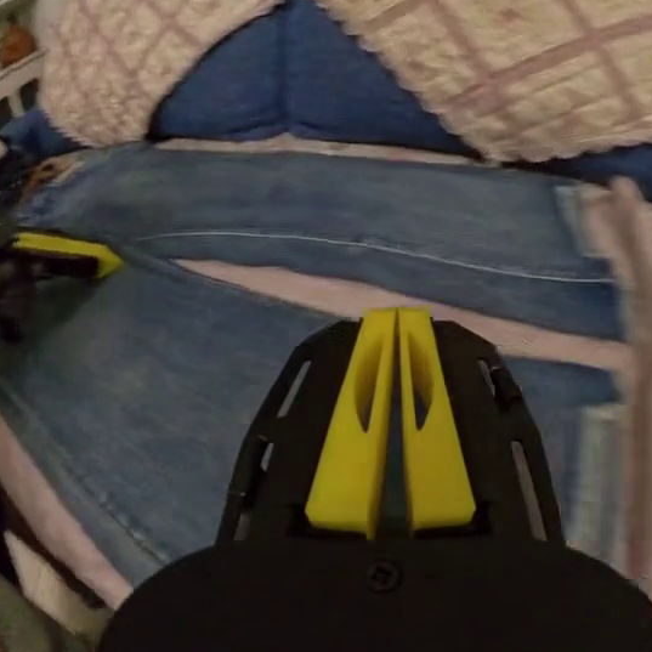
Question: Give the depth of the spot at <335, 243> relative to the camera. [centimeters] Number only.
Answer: 35.4

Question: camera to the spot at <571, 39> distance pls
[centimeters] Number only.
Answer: 24.7

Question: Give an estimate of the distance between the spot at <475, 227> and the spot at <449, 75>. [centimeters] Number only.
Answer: 21.3

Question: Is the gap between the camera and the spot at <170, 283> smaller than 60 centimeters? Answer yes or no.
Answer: yes

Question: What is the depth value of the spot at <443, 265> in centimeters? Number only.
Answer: 31.2

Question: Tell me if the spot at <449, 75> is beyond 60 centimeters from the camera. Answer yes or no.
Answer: no

